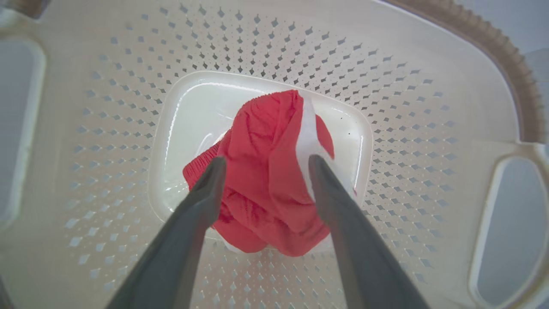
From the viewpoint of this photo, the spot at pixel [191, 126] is 25.2 cm away.
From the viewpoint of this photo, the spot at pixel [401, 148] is 22.1 cm away.
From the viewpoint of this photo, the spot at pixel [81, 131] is 13.8 cm away.
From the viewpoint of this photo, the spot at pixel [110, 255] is 16.2 cm away.
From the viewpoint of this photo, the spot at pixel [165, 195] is 25.1 cm away.
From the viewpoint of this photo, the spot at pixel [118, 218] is 18.1 cm away.
